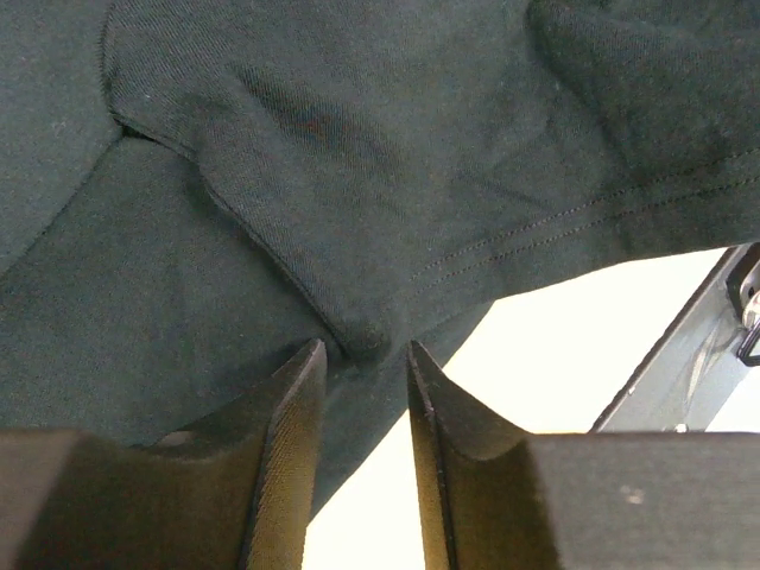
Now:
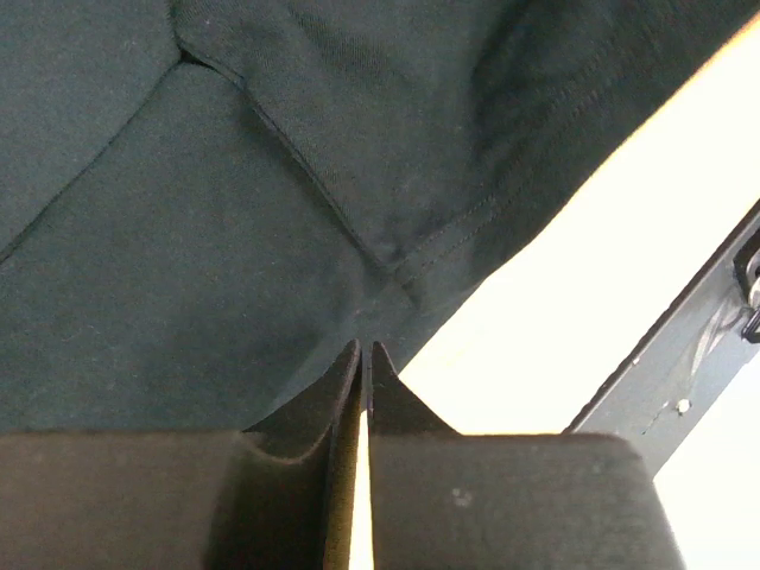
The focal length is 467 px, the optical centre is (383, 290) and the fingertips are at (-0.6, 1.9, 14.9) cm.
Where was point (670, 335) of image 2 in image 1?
[665, 360]
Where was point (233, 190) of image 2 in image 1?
[191, 266]
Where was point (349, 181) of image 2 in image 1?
[314, 258]
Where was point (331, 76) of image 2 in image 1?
[292, 146]
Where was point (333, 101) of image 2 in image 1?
[293, 173]
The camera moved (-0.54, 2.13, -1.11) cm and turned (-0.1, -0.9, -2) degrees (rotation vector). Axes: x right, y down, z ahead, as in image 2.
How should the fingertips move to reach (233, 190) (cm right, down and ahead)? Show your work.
Match in image 1: (191, 266)
Lens distortion: small
Corrected for the turn = (191, 266) rotated by (0.1, 0.9, 2) degrees = (200, 259)
Disparity in y = 259 - 190 = 69 px
Pixels from centre = 259 - 290 = -31 px
Depth = (focal length * move down - pixels from centre * move ahead) / disparity = (467 * 2.13 - (-31) * (-1.11)) / 69 = (994.71 - 34.41) / 69 = 960.3 / 69 = 13.9 cm
Right of the camera = (x - centre x) * depth / focal length = (233 - 383) * 13.9 / 467 = -4.5 cm
Down from the camera = (y - centre y) * depth / focal length = (190 - 290) * 13.9 / 467 = -3.0 cm
Offset = (right, down, depth) - fingertips = (-4.5, -3.0, 13.9) - (-0.6, 1.9, 14.9) = (-3.9, -4.9, -1.0) cm
Between the fingers? no
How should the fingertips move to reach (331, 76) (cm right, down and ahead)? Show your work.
Match in image 1: (292, 146)
Lens distortion: small
Corrected for the turn = (292, 146) rotated by (0.1, 0.9, 2) degrees = (305, 143)
Disparity in y = 143 - 76 = 67 px
Pixels from centre = 143 - 290 = -147 px
Depth = (focal length * move down - pixels from centre * move ahead) / disparity = (467 * 2.13 - (-147) * (-1.11)) / 67 = (994.71 - 163.17) / 67 = 831.54 / 67 = 12.4 cm
Right of the camera = (x - centre x) * depth / focal length = (331 - 383) * 12.4 / 467 = -1.4 cm
Down from the camera = (y - centre y) * depth / focal length = (76 - 290) * 12.4 / 467 = -5.7 cm
Offset = (right, down, depth) - fingertips = (-1.4, -5.7, 12.4) - (-0.6, 1.9, 14.9) = (-0.8, -7.6, -2.5) cm
Between the fingers? no
